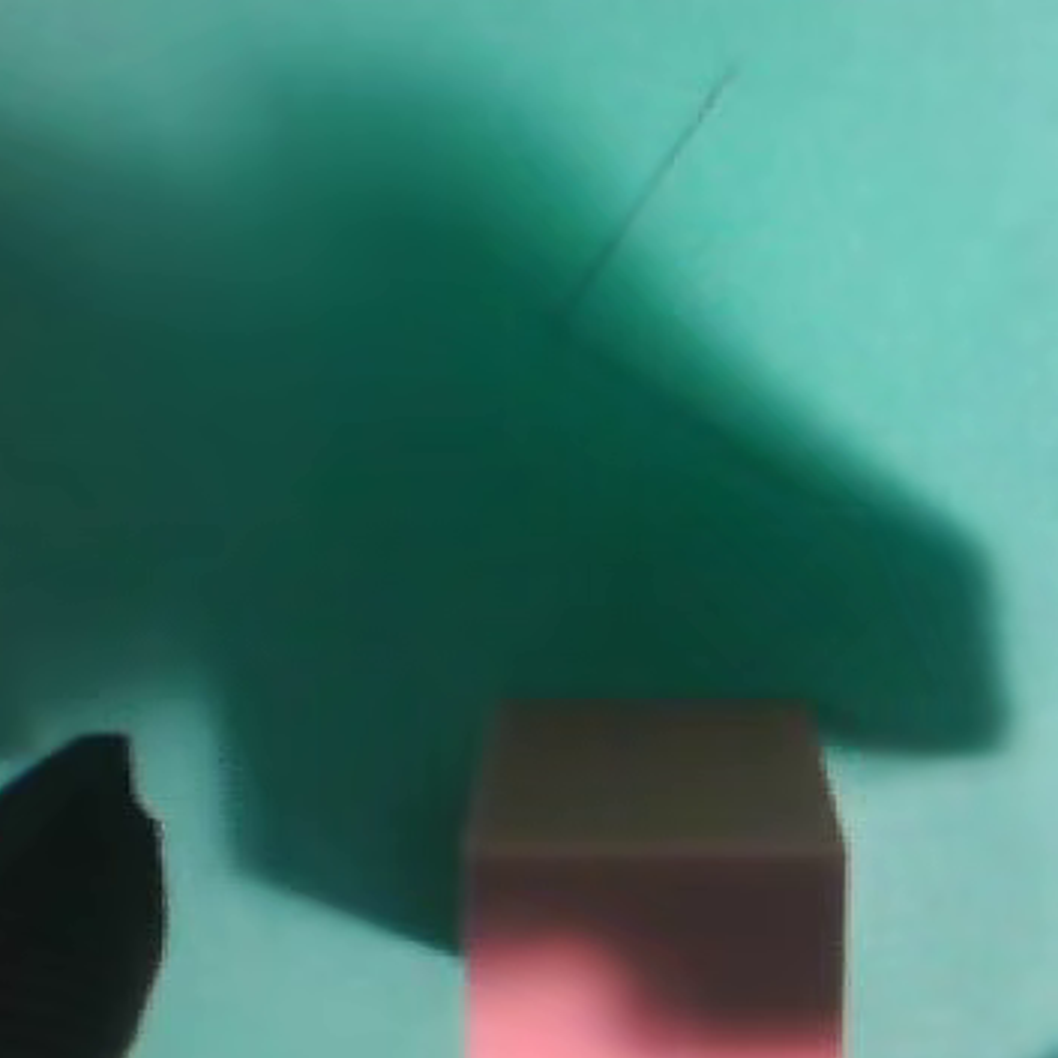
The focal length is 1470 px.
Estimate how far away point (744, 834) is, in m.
0.110
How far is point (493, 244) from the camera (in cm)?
13.6
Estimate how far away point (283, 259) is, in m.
0.136
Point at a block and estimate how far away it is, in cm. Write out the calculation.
Location: (657, 855)
Edge pixels: (466, 939), (843, 939)
Span in pixels = 843 − 466 = 377 px
True span ≈ 2.7 cm
Depth = focal length × true span ÷ span in pixels = 1470 × 2.7 ÷ 377 = 10.5 cm
